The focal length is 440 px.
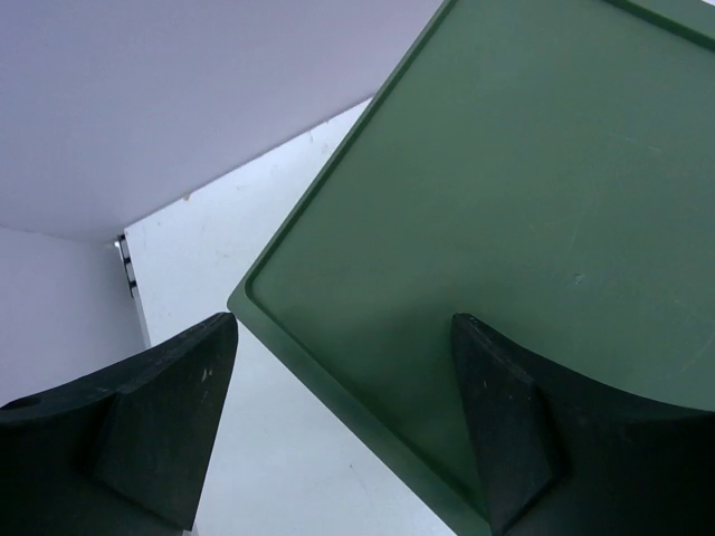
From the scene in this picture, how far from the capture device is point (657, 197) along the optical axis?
0.139m

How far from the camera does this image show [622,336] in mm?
136

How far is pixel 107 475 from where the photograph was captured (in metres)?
0.074

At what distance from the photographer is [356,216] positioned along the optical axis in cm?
17.0

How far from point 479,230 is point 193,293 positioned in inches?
14.45

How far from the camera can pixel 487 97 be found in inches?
6.28

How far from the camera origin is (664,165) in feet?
0.456

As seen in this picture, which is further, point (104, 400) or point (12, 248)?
point (12, 248)

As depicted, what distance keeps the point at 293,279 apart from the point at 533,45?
12.5cm

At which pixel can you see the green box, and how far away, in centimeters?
(536,166), 15.1 centimeters

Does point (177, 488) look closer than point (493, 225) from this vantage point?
Yes

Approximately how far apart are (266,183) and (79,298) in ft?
0.780

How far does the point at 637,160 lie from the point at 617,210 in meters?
0.018

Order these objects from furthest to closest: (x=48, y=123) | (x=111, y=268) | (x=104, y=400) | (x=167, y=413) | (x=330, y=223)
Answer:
(x=111, y=268) > (x=48, y=123) > (x=330, y=223) > (x=167, y=413) > (x=104, y=400)

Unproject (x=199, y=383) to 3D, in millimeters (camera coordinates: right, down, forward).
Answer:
(-42, 29, 115)

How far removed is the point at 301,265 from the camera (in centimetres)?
17.4

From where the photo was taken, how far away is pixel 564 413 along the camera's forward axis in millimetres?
69

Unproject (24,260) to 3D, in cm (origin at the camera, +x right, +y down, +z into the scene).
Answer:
(-32.8, -1.3, 42.0)
